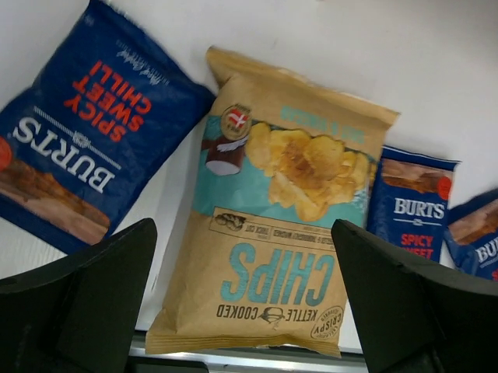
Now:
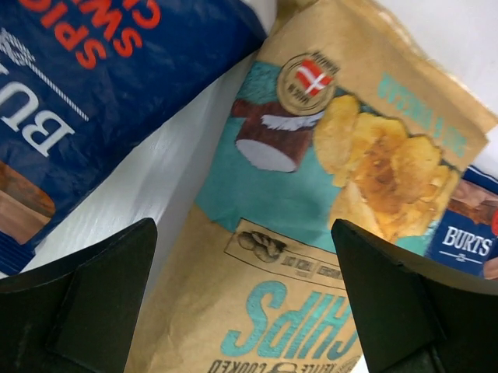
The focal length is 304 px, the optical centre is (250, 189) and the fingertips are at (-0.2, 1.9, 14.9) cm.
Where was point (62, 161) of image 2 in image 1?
[110, 193]
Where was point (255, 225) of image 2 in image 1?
[224, 209]
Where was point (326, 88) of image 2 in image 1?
[246, 122]
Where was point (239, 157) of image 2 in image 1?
[208, 172]
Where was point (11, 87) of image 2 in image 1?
[81, 158]
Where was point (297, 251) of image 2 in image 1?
[254, 221]
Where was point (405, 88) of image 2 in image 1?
[301, 110]
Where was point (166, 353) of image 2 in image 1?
[186, 302]
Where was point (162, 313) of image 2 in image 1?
[180, 278]
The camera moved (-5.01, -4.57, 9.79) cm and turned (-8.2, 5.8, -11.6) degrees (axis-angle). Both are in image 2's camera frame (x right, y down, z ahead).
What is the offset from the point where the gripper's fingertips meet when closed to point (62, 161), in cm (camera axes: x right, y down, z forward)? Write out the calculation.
Match in image 1: (110, 193)
Lens distortion: small
With the camera's turn undone = (110, 193) rotated by (8.2, -5.8, 11.6) degrees = (75, 115)
Shift in y = 115 - 161 = -46 px
Pixels from centre = 115 - 189 = -74 px
Depth = (focal length × move down - pixels from centre × move ahead) / shift = (304 × (-4.57) - (-74) × 9.79) / (-46) = (-1389.28 - (-724.46)) / (-46) = -664.82 / (-46) = 14.5 cm
Right of the camera = (x - centre x) × depth / focal length = (62 - 250) × 14.5 / 304 = -9.0 cm
Down from the camera = (y - centre y) × depth / focal length = (161 - 189) × 14.5 / 304 = -1.3 cm
Offset = (right, down, depth) - fingertips = (-9.0, -1.3, 14.5) - (-0.2, 1.9, 14.9) = (-8.8, -3.2, -0.4) cm
Between the fingers? no
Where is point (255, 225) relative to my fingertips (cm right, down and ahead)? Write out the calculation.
Match in image 1: (224, 209)
Lens distortion: small
With the camera's turn undone = (224, 209) rotated by (8.2, -5.8, 11.6) degrees = (194, 157)
Shift in y = 157 - 225 = -68 px
Pixels from centre = 157 - 189 = -32 px
Depth = (focal length × move down - pixels from centre × move ahead) / shift = (304 × (-4.57) - (-32) × 9.79) / (-68) = (-1389.28 - (-313.28)) / (-68) = -1076 / (-68) = 15.8 cm
Right of the camera = (x - centre x) × depth / focal length = (255 - 250) × 15.8 / 304 = 0.3 cm
Down from the camera = (y - centre y) × depth / focal length = (225 - 189) × 15.8 / 304 = 1.9 cm
Offset = (right, down, depth) - fingertips = (0.3, 1.9, 15.8) - (-0.2, 1.9, 14.9) = (0.5, 0.0, 0.9) cm
Between the fingers? maybe
